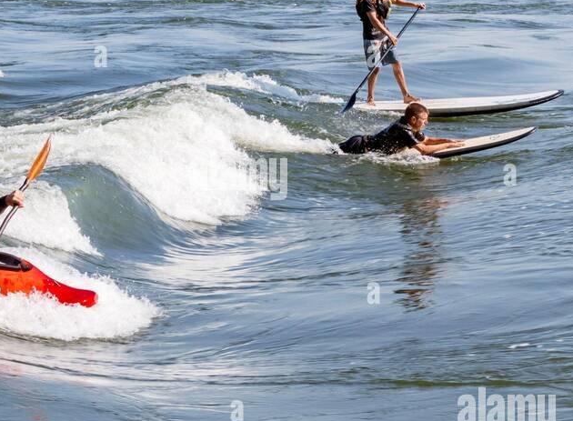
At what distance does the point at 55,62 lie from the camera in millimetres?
25259

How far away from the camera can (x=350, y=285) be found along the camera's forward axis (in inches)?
437

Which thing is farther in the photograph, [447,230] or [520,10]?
[520,10]

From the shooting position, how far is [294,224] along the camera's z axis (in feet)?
46.1

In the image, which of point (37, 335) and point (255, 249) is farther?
point (255, 249)

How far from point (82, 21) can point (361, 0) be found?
14.9m

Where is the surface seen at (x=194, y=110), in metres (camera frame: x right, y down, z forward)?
(-1.31, -1.42, 18.43)

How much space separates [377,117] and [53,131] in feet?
17.0

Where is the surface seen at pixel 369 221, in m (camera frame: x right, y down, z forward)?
(0.88, 0.12, 13.84)

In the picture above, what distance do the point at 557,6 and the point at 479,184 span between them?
66.9 feet

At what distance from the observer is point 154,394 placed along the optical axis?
8.18 m

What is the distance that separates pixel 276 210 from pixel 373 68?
5074mm

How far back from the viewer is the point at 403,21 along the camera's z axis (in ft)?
105

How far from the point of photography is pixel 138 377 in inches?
338

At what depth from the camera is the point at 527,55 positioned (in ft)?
85.1

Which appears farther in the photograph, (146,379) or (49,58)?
(49,58)

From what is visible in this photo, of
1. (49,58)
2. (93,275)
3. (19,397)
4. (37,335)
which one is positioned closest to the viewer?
(19,397)

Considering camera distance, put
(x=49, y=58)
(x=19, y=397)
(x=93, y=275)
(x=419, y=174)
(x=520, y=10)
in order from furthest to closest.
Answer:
(x=520, y=10)
(x=49, y=58)
(x=419, y=174)
(x=93, y=275)
(x=19, y=397)

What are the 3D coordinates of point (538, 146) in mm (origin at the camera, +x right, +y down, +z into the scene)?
(3331, -841, 17328)

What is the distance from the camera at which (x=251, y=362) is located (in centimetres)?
901

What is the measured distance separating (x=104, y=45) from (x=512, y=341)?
19915mm

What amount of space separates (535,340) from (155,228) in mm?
5527

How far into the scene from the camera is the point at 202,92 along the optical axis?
784 inches
